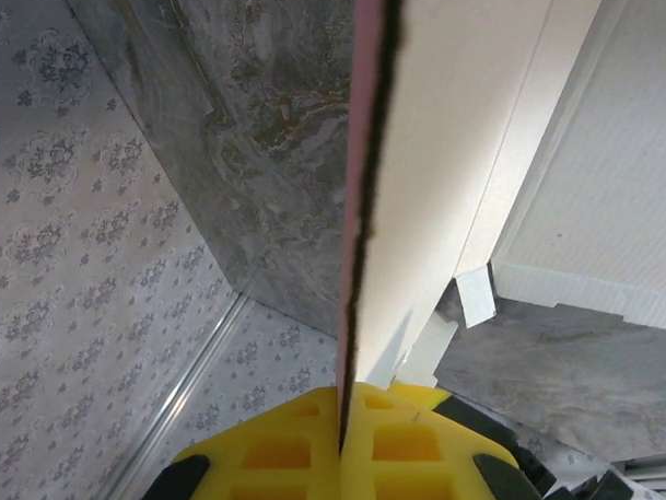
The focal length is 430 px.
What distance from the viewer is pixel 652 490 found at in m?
0.672

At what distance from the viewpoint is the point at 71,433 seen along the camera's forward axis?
57.1 cm

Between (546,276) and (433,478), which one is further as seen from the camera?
(546,276)

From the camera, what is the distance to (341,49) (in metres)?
0.270

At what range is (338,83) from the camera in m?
0.295

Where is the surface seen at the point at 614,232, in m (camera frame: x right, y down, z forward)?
(0.138, -0.009, 0.207)

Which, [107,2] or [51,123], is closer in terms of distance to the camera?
[107,2]

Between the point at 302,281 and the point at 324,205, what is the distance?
0.739ft

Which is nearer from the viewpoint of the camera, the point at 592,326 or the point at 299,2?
the point at 299,2

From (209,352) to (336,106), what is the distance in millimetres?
620

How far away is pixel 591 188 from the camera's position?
7.82 inches

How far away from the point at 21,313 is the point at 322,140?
356 millimetres

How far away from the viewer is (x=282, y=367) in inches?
31.54

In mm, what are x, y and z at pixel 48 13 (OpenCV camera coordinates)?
(-236, -197, 352)

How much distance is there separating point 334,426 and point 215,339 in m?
0.787

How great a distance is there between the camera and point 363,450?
66mm

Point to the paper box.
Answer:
(422, 182)

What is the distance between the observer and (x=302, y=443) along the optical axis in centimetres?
7.1
